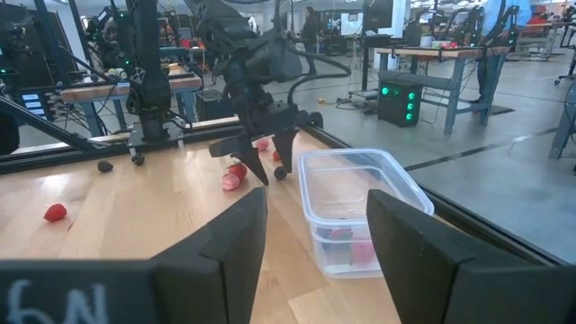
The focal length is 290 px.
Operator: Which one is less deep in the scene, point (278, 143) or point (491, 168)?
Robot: Point (278, 143) sits closer.
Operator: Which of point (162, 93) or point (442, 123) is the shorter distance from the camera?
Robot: Point (162, 93) is closest.
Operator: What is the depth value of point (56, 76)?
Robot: I'd say 75 in.
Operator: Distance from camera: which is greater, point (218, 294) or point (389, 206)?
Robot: Point (389, 206) is the farther one.
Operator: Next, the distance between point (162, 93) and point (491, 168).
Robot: Straight line: 105 in.
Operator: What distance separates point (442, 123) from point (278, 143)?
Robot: Just about 139 in.
